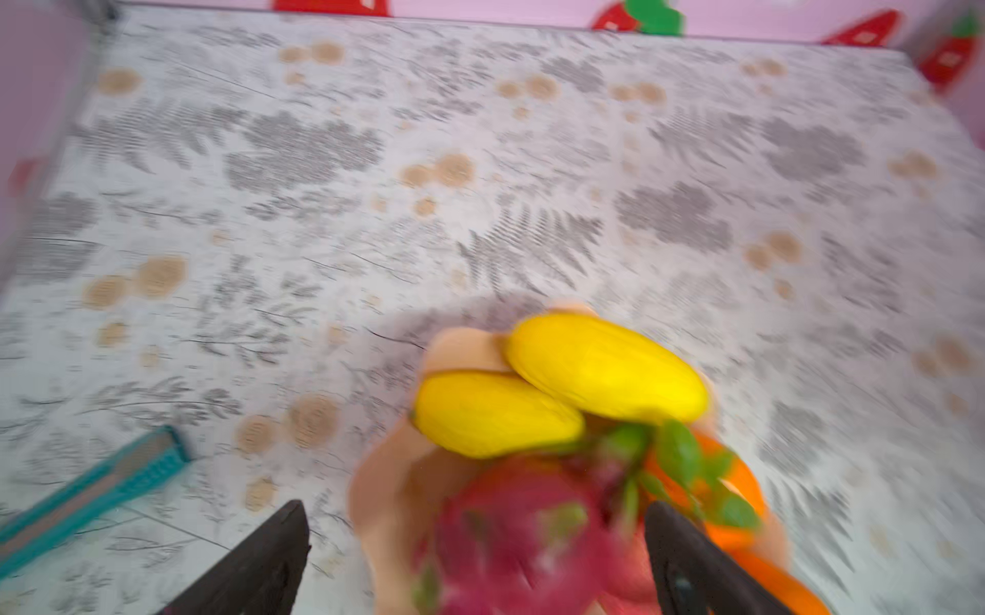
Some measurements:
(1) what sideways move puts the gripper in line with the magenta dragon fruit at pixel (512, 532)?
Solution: right 1.7 cm
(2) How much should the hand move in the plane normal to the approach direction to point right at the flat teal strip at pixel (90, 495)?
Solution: left 24.7 cm / down 10.4 cm
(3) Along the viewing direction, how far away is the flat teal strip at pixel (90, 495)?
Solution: about 21.9 cm
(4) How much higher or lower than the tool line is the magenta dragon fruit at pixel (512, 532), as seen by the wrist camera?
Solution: down 7.0 cm
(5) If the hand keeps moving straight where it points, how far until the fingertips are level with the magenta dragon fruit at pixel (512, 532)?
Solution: about 4.2 cm
